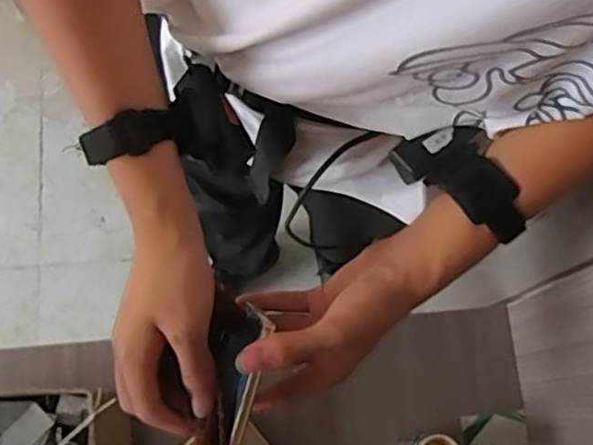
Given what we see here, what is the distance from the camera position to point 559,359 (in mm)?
521

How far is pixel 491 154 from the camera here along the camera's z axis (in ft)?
1.359

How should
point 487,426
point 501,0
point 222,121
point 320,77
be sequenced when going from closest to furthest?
point 501,0 → point 320,77 → point 222,121 → point 487,426

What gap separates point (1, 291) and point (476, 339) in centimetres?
122.8

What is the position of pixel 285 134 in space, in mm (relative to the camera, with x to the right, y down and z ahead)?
(-7, -65, 467)

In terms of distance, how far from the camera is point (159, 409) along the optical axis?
40.1cm

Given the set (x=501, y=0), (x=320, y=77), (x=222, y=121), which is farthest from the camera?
(x=222, y=121)

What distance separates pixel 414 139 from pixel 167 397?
242 mm

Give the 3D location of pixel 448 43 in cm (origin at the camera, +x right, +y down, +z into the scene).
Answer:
(7.5, -8.7, 30.2)

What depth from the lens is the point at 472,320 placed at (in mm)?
629

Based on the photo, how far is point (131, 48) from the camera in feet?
1.276

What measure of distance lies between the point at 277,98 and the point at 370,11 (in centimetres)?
10.1

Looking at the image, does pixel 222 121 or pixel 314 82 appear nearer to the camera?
pixel 314 82

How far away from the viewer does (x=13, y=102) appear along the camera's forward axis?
1638 millimetres

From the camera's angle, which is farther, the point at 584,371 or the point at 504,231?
the point at 584,371

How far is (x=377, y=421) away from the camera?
601mm

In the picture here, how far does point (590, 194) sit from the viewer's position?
0.455m

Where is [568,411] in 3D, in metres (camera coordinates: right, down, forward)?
(0.233, 0.162, 0.503)

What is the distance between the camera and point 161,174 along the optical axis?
1.274 feet

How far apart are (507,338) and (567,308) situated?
0.140m

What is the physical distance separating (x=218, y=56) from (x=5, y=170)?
53.34 inches

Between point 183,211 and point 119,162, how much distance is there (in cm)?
4.9

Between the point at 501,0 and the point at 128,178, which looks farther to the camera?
the point at 128,178
